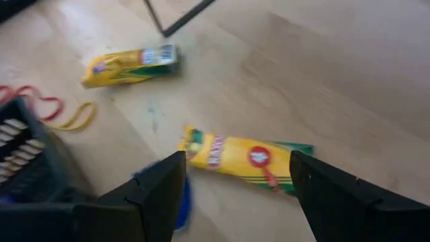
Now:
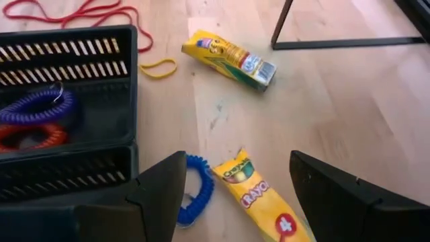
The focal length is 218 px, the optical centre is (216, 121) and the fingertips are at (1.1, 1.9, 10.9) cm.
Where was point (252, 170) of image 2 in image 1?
[201, 134]
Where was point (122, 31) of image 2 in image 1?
[9, 110]
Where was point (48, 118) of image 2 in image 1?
out of view
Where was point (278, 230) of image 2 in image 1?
[255, 165]
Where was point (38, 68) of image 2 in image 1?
out of view
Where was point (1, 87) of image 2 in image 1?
out of view
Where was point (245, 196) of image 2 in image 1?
[209, 160]
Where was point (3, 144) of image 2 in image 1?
out of view
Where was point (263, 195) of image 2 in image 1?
[224, 147]
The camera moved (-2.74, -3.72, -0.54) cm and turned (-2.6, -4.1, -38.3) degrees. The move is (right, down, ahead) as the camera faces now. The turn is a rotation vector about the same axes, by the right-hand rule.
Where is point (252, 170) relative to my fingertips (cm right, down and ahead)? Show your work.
Same point in image 1: (201, 134)
Lens distortion: small
Corrected for the turn = (201, 134) rotated by (2.6, 4.1, 38.3) degrees = (214, 118)
Shift in y = 118 - 170 = -52 px
Pixels from centre = 118 - 121 = -3 px
Depth = (focal length * move down - pixels from centre * move ahead) / shift = (218 * (-3.72) - (-3) * (-0.54)) / (-52) = (-810.96 - 1.62) / (-52) = -812.58 / (-52) = 15.6 cm
Right of the camera = (x - centre x) * depth / focal length = (252 - 216) * 15.6 / 218 = 2.6 cm
Down from the camera = (y - centre y) * depth / focal length = (170 - 121) * 15.6 / 218 = 3.5 cm
From the fingertips = (right, down, depth) - fingertips = (2.6, 3.5, 15.6) - (1.1, 1.9, 10.9) = (1.5, 1.6, 4.7) cm
Between the fingers? no
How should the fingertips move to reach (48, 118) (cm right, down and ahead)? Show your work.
Same point in image 1: out of view, so can't triangulate
Estimated depth ~ 17.9 cm
Right of the camera = (x - centre x) * depth / focal length = (48 - 216) * 17.9 / 218 = -13.8 cm
Down from the camera = (y - centre y) * depth / focal length = (118 - 121) * 17.9 / 218 = -0.2 cm
From the fingertips = (right, down, depth) - fingertips = (-13.8, -0.2, 17.9) - (1.1, 1.9, 10.9) = (-14.9, -2.1, 7.0) cm
Between the fingers? no
